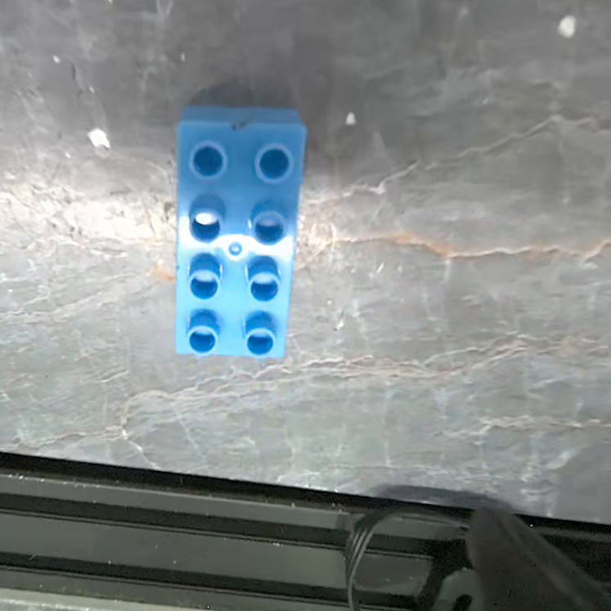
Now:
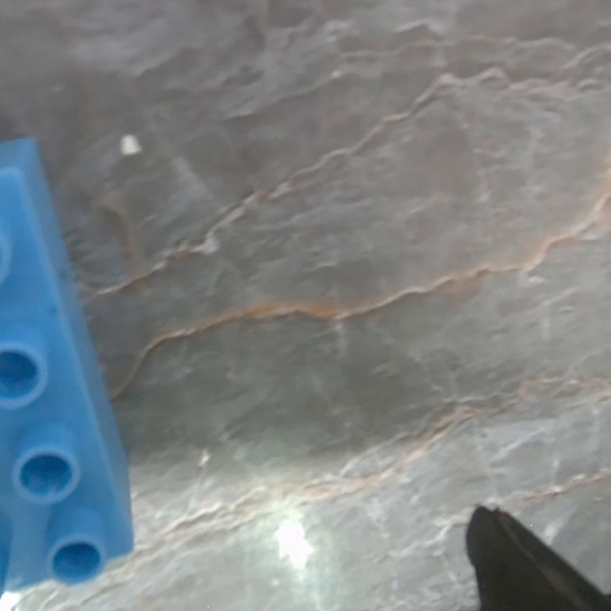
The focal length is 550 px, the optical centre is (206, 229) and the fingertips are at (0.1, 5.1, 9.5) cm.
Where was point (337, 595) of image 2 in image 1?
[400, 450]
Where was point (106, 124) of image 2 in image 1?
[340, 104]
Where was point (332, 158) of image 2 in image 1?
[470, 153]
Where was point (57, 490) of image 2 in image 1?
[266, 301]
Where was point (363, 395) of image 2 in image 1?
[452, 312]
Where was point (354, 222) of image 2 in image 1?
[474, 196]
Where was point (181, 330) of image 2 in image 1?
[349, 237]
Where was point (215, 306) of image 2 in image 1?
[373, 228]
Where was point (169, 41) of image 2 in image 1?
[390, 64]
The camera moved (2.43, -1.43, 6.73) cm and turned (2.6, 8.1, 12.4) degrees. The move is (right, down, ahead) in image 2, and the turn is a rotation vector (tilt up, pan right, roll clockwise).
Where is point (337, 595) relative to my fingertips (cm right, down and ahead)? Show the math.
Same point in image 1: (400, 450)
Lens distortion: small
Corrected for the turn = (400, 450) rotated by (-2.6, -8.1, -12.4) degrees = (363, 431)
Disparity in y = 431 - 595 = -164 px
Pixels from centre = 431 - 229 = 202 px
Depth = (focal length · move down - pixels from centre · move ahead) / disparity = (550 · (-1.43) - 202 · 6.73) / (-164) = (-786.5 - 1359.46) / (-164) = -2145.96 / (-164) = 13.1 cm
Right of the camera ≈ 3.1 cm
Down from the camera ≈ 8.2 cm
From the fingertips = (right, down, depth) - fingertips = (3.1, 8.2, 13.1) - (0.1, 5.1, 9.5) = (3.0, 3.1, 3.6) cm
Would closing now pinch that exact spot? no
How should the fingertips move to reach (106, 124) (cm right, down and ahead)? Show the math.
Same point in image 1: (340, 104)
Lens distortion: small
Corrected for the turn = (340, 104) rotated by (-2.6, -8.1, -12.4) degrees = (233, 115)
Disparity in x = 233 - 106 = 127 px
Pixels from centre = 233 - 206 = 27 px
Depth = (focal length · move right - pixels from centre · move ahead) / disparity = (550 · 2.43 - 27 · 6.73) / 127 = (1336.5 - 181.71) / 127 = 1154.79 / 127 = 9.1 cm
Right of the camera = (x - centre x) · depth / focal length = (106 - 206) · 9.1 / 550 = -1.7 cm
Down from the camera = (y - centre y) · depth / focal length = (124 - 229) · 9.1 / 550 = -1.7 cm
From the fingertips = (right, down, depth) - fingertips = (-1.7, -1.7, 9.1) - (0.1, 5.1, 9.5) = (-1.8, -6.8, -0.4) cm
Would closing now pinch that exact spot? no
